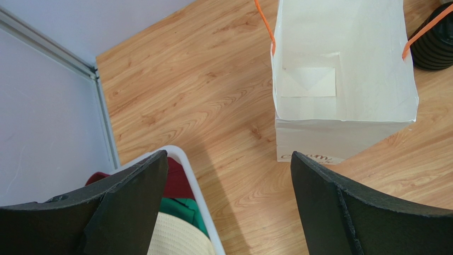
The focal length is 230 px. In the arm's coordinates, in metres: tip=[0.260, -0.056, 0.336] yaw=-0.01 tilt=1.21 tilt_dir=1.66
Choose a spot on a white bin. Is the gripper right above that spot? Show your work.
White bin: at (192, 175)
Going straight down, the gripper lands at: (271, 190)
Gap right in the image ≈ -0.121 m
Gap up in the image ≈ 0.020 m
Image right, in the arm's axes = (cos(yaw), sin(yaw)) = (cos(-0.01), sin(-0.01)) = (1.000, -0.010)
Image up, in the arm's axes = (-sin(yaw), cos(yaw)) = (0.010, 1.000)
Move = gap right × image right + gap up × image up = -0.121 × (1.000, -0.010) + 0.020 × (0.010, 1.000) = (-0.121, 0.021) m
Goal = tip + move = (0.260, -0.056) + (-0.121, 0.021) = (0.139, -0.035) m
Length of the move = √((-0.121)² + 0.021²) = 0.123 m
Lined up (within 0.02 m)? 0.123 ≥ 0.02, so no
